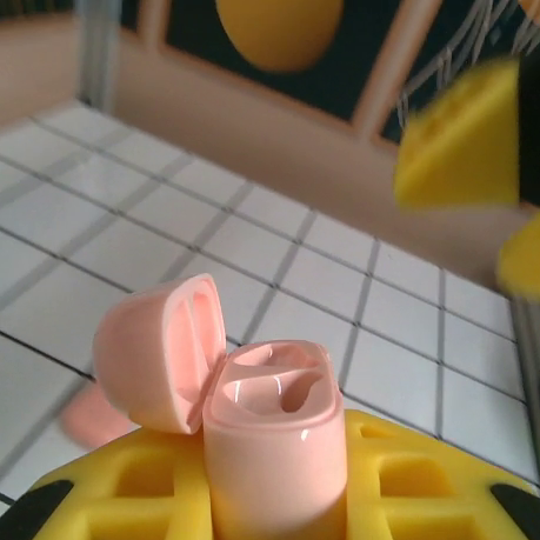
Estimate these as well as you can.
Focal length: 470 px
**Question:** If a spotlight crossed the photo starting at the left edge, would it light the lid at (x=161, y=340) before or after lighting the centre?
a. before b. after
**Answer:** a.

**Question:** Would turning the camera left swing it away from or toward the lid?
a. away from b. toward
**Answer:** b.

